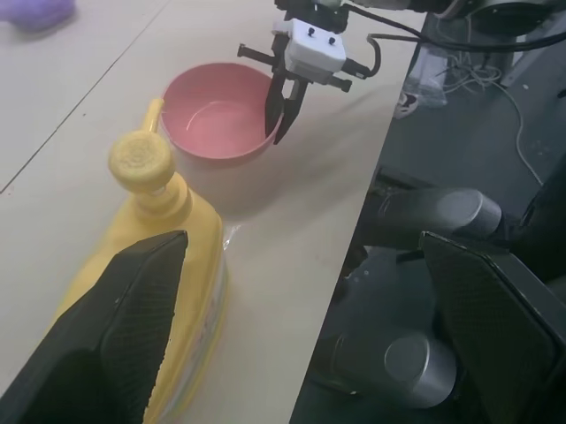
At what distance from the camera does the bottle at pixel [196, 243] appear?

20.8 cm.

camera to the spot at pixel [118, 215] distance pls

The camera is 19.3 cm from the spot at pixel [118, 215].

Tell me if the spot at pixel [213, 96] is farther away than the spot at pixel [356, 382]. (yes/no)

No.

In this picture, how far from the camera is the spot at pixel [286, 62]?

About 30.3 cm.

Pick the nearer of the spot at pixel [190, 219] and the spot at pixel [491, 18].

The spot at pixel [190, 219] sits closer.

